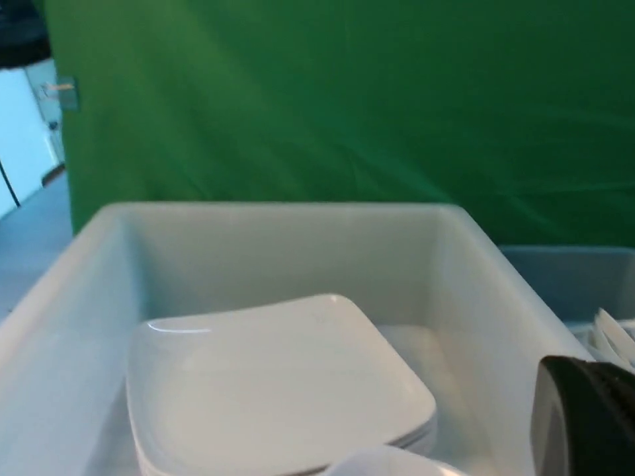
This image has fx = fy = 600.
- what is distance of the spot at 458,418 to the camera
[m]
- about 0.550 m
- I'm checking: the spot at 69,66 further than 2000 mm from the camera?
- no
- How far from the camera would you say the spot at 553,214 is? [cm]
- about 69.6 cm
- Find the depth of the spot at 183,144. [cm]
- about 68.2 cm
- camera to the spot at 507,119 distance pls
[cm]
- about 65.1 cm
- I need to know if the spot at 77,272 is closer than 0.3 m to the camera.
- no
